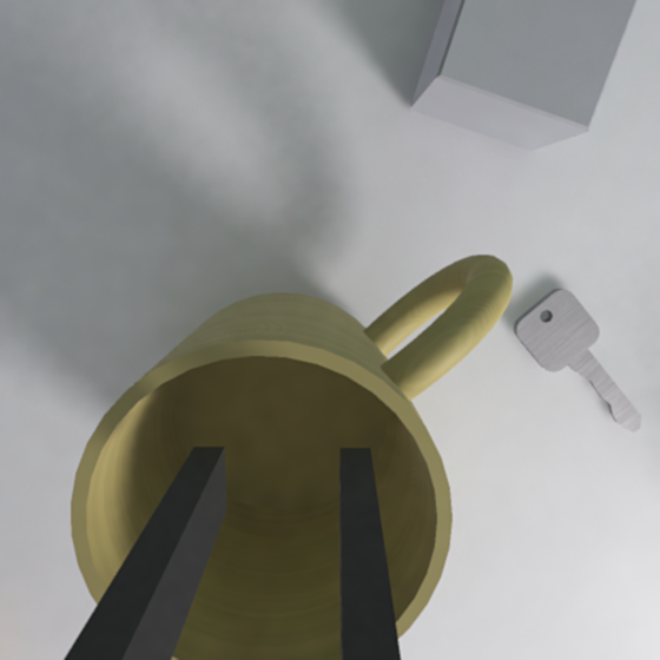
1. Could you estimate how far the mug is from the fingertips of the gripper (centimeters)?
7.7cm.
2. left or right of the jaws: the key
Right.
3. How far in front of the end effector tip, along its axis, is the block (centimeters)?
4.1cm.
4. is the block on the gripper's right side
Yes.
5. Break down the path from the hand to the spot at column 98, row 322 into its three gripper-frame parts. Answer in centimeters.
6.4cm left, 1.6cm up and 7.4cm forward.
